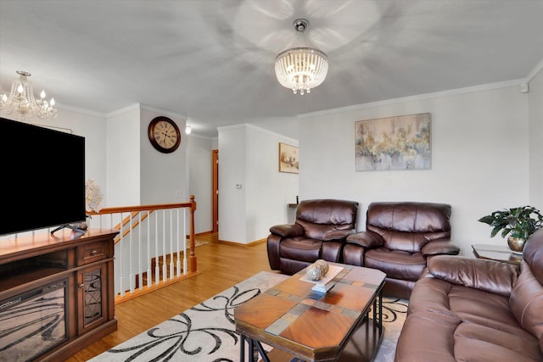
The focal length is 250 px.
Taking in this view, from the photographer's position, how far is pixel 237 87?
10.7 ft

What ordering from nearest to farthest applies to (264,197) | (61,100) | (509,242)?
(509,242), (61,100), (264,197)

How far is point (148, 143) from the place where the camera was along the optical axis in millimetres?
4059

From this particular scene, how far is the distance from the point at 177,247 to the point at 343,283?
2.31 m

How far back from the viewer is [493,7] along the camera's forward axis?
177cm

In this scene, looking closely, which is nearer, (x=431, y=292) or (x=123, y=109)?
(x=431, y=292)

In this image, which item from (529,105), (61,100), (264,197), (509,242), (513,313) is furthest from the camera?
(264,197)

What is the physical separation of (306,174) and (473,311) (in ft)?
10.3

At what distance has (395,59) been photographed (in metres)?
2.54

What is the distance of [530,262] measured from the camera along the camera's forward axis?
1.68 metres

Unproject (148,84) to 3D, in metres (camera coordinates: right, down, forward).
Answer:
(-1.51, -1.19, 3.14)

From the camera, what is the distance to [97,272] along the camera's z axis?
2100mm

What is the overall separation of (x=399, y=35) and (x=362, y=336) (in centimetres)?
240

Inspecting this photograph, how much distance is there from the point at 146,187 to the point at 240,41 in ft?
9.21

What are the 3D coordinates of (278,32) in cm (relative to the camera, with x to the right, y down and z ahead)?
(6, -122, 208)

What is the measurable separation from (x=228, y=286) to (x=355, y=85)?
2.95m

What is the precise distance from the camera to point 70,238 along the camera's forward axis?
6.31 ft

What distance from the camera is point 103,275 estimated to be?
214cm

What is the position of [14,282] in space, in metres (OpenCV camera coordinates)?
(-1.63, 0.65, 1.62)

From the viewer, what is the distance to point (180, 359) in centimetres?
178

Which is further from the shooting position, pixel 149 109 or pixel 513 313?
pixel 149 109

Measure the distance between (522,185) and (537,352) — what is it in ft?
8.89
